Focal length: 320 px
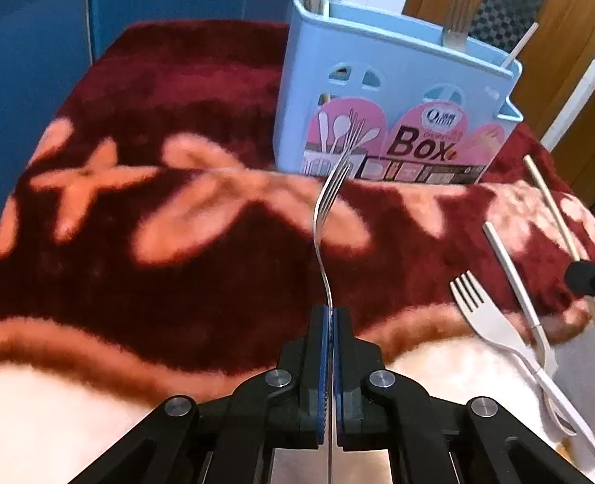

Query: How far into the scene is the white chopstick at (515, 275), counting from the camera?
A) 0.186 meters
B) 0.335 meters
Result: A
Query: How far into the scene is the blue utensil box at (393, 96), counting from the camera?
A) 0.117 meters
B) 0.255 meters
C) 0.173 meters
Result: C
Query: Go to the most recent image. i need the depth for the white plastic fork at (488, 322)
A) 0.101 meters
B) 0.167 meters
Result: B
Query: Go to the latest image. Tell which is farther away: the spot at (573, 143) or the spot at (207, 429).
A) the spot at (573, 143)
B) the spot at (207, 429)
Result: A
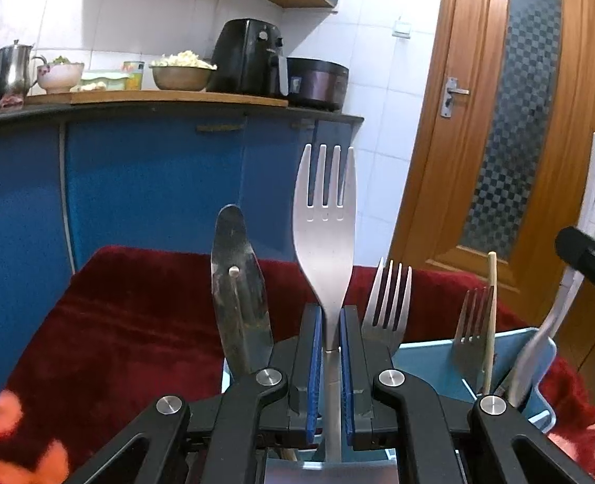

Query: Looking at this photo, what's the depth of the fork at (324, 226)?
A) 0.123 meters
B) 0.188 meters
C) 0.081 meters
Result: A
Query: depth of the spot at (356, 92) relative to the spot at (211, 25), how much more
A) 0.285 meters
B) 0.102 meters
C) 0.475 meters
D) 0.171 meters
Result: A
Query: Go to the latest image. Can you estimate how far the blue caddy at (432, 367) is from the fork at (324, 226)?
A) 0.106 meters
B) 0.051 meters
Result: A
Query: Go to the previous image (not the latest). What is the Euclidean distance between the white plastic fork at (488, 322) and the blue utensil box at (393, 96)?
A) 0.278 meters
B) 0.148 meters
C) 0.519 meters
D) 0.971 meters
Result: B
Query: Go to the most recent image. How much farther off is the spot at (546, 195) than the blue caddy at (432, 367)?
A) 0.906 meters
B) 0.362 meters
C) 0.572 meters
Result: A
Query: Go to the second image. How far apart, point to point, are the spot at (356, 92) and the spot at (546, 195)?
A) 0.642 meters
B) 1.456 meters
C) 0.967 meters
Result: C
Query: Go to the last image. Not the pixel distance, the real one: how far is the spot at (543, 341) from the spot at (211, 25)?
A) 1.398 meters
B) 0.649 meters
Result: A
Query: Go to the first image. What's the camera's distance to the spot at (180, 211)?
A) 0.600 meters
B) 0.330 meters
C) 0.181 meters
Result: C
